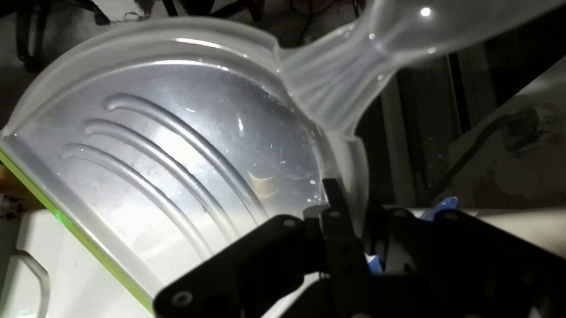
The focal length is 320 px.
Q1. Nearer to camera: point (x=496, y=151), or point (x=391, y=252)?
[a] point (x=496, y=151) [b] point (x=391, y=252)
A1. b

Q2. i need the depth for point (x=210, y=286)
[a] 12.9 cm [b] 6.1 cm [c] 8.8 cm
A2. c

Q3. From where this photo was taken, how far away is point (x=511, y=148)?
[a] 96.0 cm [b] 67.6 cm
A3. b

Q4. How far away from the viewer does point (x=396, y=81) sit?
[a] 78.3 cm [b] 54.7 cm [c] 160.5 cm [d] 112.1 cm
A4. d

